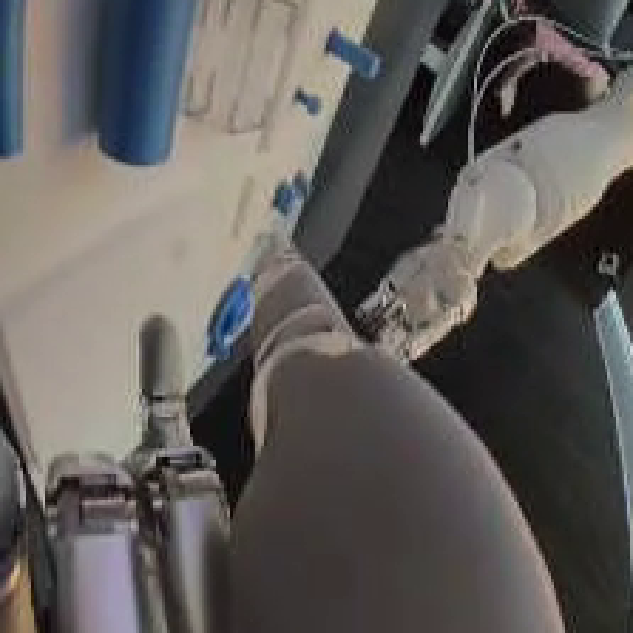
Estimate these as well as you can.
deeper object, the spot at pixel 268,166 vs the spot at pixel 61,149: the spot at pixel 268,166
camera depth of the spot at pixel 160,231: 0.225 meters
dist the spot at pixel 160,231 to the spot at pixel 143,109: 0.101 meters
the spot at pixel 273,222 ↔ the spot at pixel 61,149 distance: 0.274 meters
